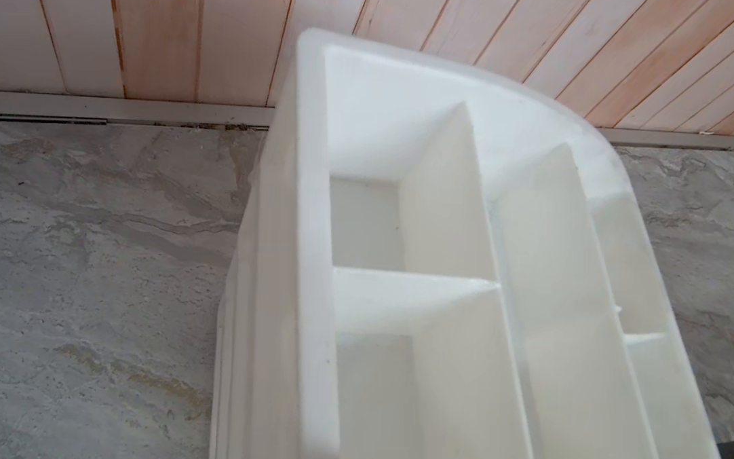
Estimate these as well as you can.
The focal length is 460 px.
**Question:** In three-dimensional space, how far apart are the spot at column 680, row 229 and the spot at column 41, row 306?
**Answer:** 673 millimetres

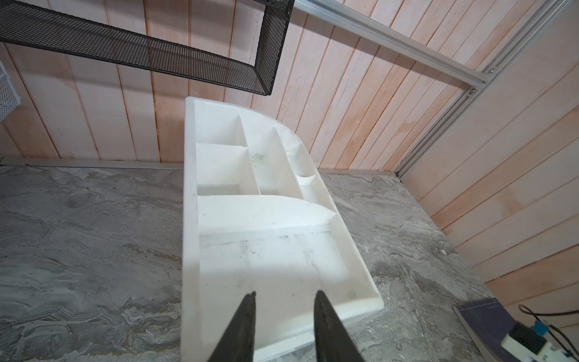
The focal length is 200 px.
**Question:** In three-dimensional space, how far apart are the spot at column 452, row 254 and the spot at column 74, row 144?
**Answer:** 1010 millimetres

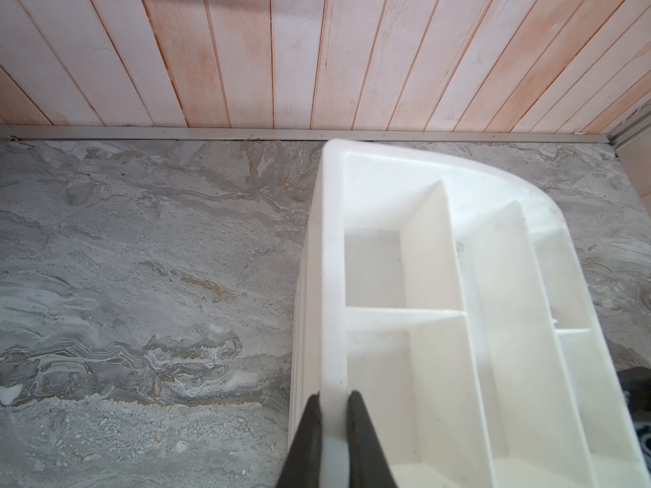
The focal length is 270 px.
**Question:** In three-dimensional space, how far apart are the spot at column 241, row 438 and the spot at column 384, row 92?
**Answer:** 486 millimetres

